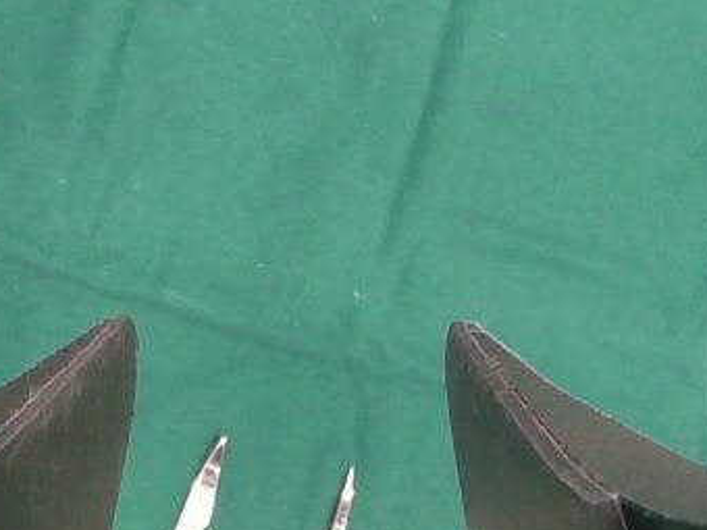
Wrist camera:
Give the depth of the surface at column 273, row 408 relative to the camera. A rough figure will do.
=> The surface at column 273, row 408 sits about 353 millimeters away.
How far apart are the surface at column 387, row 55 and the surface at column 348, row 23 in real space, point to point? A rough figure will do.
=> Looks like 22 millimeters.
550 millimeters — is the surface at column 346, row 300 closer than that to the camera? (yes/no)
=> Yes
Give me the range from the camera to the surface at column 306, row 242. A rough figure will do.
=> Its depth is about 355 millimeters.
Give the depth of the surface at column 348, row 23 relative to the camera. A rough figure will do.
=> Around 359 millimeters.
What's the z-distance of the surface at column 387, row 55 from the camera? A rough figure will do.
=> Roughly 363 millimeters from the viewpoint.
